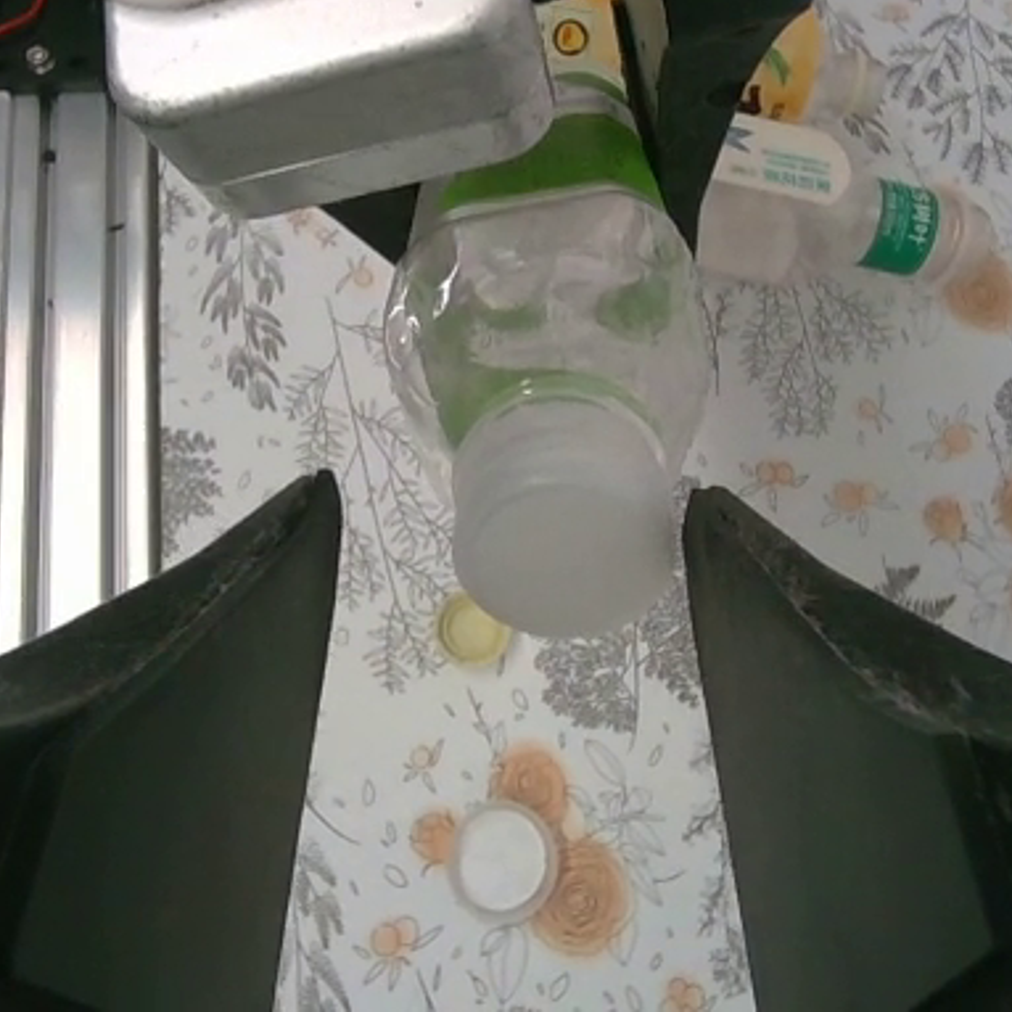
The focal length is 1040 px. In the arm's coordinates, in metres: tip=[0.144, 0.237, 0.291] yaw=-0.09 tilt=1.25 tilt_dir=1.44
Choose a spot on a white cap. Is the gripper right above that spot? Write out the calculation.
White cap: pixel (561, 482)
Spot straight below the gripper: (510, 507)
Offset right in the image ≈ 0.006 m
Offset up in the image ≈ 0.001 m
Image right, in the arm's axes = (cos(yaw), sin(yaw)) = (cos(-0.09), sin(-0.09)) = (0.996, -0.090)
Image up, in the arm's axes = (-sin(yaw), cos(yaw)) = (0.090, 0.996)
Move = offset right · image right + offset up · image up = 0.006 · (0.996, -0.090) + 0.001 · (0.090, 0.996) = (0.006, 0.000) m
Target = tip + move = (0.144, 0.237) + (0.006, 0.000) = (0.150, 0.237) m
Length of the move = √(0.006² + 0.000²) = 0.006 m
Lined up (within 0.02 m)? 0.006 < 0.02, so yes
